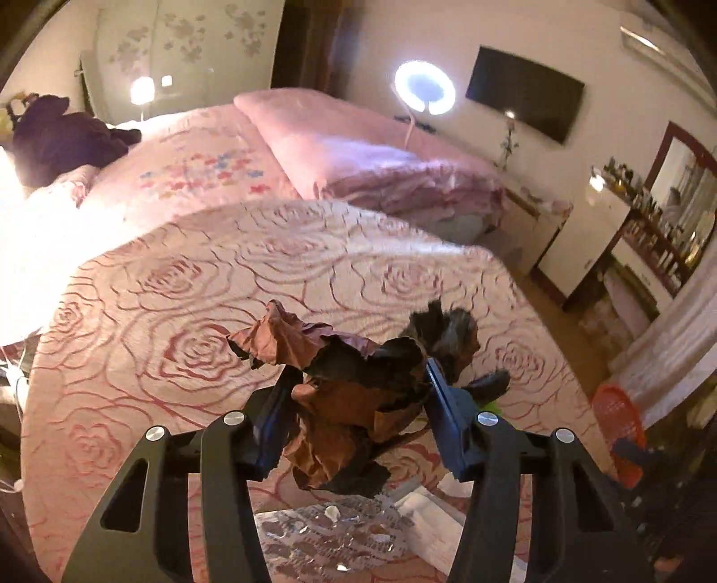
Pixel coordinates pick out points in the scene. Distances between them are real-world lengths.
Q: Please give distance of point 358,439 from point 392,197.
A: Straight line: 65.4 cm.
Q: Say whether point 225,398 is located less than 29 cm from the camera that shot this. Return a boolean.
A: True
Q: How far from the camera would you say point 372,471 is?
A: 9.9 cm, roughly.
